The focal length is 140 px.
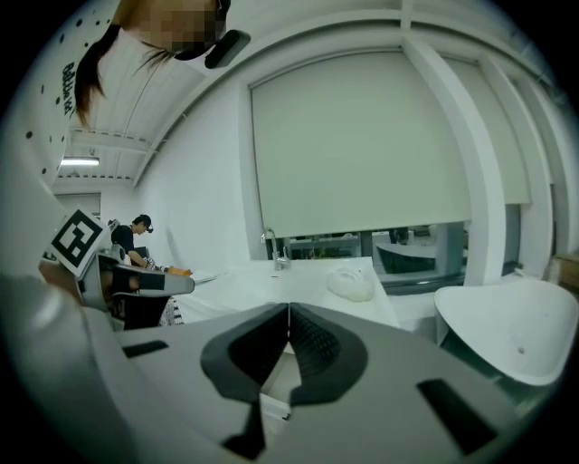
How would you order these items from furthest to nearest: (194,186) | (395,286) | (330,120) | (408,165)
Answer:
1. (194,186)
2. (395,286)
3. (330,120)
4. (408,165)

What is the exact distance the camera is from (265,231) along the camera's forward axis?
67.7cm

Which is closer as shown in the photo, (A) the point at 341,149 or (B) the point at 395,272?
(A) the point at 341,149

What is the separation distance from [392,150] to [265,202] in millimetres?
974

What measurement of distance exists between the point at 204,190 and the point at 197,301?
101.3 centimetres

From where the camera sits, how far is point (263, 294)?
0.60 m

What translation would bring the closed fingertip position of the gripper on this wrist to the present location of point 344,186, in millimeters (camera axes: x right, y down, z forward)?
(353, -357, 718)

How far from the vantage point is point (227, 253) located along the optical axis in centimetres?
103.5

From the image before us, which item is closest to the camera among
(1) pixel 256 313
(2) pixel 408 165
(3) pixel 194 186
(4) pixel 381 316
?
(1) pixel 256 313

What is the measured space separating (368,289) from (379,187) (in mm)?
661

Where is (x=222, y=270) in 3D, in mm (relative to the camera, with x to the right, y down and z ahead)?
(-480, 261, 872)

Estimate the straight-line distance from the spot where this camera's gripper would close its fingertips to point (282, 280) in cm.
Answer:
61.7

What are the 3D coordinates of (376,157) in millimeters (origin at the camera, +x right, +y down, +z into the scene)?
(547, -483, 717)

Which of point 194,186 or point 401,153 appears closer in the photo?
point 401,153

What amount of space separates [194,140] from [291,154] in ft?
3.73

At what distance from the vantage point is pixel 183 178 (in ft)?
4.02

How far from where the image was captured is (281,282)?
26.53 inches

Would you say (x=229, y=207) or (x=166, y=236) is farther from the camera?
(x=166, y=236)

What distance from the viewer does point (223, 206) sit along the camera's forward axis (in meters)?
1.00

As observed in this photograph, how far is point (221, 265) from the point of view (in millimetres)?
1085

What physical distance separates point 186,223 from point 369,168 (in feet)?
5.64

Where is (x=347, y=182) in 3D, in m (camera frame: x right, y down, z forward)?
(0.367, -0.326, 0.812)

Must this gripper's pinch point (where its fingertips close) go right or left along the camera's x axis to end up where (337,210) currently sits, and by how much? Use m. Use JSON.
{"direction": "right", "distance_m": 0.315}

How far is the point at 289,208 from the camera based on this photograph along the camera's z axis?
0.99 m

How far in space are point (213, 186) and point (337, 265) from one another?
43.68 inches

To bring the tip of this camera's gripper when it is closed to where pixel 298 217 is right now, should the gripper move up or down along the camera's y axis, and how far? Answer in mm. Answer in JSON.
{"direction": "up", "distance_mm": 161}

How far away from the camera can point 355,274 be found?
43.1cm
